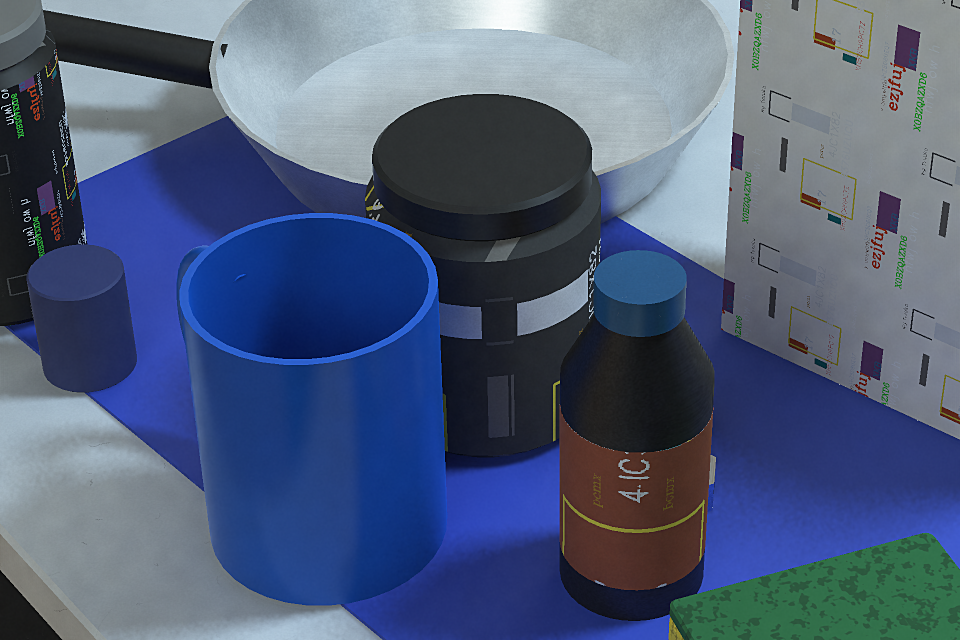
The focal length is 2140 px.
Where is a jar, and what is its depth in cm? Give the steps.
Location: (496, 254)
Endpoints: (483, 94), (483, 456)
Apparent span = 456 − 94 = 362 px
True span ≈ 13.7 cm
Depth = focal length × true span / apparent span = 2140 × 13.7 / 362 = 81.0 cm
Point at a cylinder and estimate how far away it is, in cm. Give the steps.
Location: (82, 318)
Endpoints: (70, 245), (93, 391)
Apparent span = √((93 − 70)² + (391 − 245)²) = 148 px
True span ≈ 5.9 cm
Depth = focal length × true span / apparent span = 2140 × 5.9 / 148 = 85.3 cm
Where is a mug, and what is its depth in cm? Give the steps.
Location: (317, 431)
Endpoints: (301, 214), (331, 604)
Apparent span = √((331 − 301)² + (604 − 214)²) = 391 px
True span ≈ 13.9 cm
Depth = focal length × true span / apparent span = 2140 × 13.9 / 391 = 76.1 cm
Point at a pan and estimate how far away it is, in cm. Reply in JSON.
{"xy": [426, 53], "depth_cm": 106.2}
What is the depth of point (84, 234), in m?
0.905
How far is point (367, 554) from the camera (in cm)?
74.9
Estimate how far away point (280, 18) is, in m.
1.037
